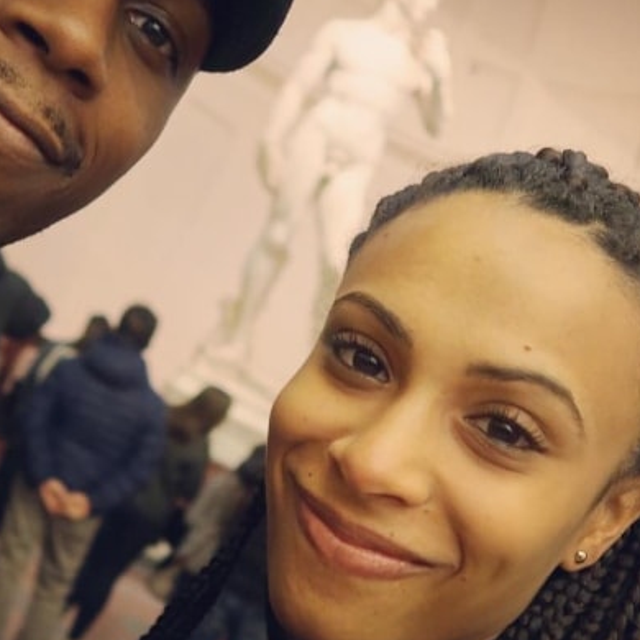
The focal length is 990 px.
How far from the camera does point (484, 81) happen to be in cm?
773

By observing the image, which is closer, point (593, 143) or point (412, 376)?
point (412, 376)

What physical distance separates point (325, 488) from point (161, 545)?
4098 mm

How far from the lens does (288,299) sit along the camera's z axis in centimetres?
737

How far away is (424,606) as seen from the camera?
83cm

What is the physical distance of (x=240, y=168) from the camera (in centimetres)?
738

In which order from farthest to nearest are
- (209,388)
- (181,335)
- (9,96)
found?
(181,335) > (209,388) > (9,96)

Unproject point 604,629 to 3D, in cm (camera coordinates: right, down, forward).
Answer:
(26, 28, 94)

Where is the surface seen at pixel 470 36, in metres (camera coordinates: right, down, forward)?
(1.18, -2.22, 7.66)

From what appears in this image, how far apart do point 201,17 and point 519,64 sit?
7.13 meters

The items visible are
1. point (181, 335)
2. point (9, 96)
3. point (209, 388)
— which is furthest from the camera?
point (181, 335)

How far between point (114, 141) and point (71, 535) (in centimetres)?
218

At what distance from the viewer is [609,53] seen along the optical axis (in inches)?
298

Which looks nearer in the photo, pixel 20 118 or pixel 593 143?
pixel 20 118

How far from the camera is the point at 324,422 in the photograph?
86 cm

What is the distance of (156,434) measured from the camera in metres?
2.91

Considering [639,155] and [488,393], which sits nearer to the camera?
[488,393]

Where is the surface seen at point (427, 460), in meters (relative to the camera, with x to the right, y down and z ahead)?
(0.09, 0.11, 0.81)

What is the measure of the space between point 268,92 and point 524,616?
673 centimetres

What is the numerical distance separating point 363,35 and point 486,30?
8.60 ft

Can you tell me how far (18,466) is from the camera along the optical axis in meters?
3.04

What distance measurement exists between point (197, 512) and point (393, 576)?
2460mm

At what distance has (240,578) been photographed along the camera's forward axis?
292 centimetres
